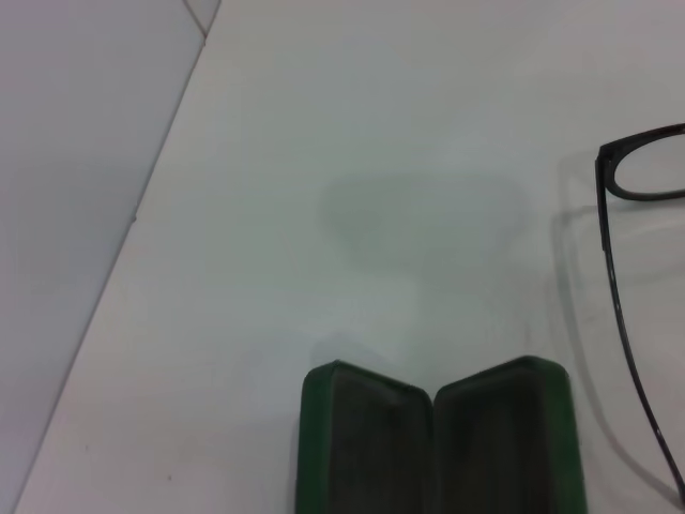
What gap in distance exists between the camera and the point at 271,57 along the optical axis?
40.5 cm

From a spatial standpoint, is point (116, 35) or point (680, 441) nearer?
point (680, 441)

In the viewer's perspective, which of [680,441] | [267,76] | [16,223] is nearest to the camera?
[680,441]

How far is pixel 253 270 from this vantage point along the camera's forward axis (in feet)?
1.120

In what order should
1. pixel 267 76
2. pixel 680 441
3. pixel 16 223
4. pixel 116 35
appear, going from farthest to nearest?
pixel 267 76 > pixel 116 35 > pixel 16 223 > pixel 680 441

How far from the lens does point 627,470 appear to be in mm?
258

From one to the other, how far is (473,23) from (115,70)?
0.660ft

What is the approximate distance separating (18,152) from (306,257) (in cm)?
14.1

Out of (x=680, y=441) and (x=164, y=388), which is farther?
(x=164, y=388)

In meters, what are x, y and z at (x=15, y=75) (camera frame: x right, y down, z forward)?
(-0.139, -0.080, 0.286)

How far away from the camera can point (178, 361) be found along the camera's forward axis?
1.080 ft

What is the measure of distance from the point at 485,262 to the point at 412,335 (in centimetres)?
5.0

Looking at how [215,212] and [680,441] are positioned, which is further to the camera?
[215,212]

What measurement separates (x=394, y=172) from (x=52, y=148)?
0.169 metres

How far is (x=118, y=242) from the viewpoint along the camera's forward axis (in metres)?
0.365

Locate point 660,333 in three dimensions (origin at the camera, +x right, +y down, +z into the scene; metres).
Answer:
(0.137, 0.031, 0.277)

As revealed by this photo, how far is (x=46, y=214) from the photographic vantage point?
312 millimetres

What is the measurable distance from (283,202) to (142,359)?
0.360 feet

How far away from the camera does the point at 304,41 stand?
1.326 feet

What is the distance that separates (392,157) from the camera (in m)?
0.351

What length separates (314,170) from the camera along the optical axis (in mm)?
360

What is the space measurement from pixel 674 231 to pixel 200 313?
0.229 m

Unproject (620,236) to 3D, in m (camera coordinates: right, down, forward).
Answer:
(0.130, -0.011, 0.300)
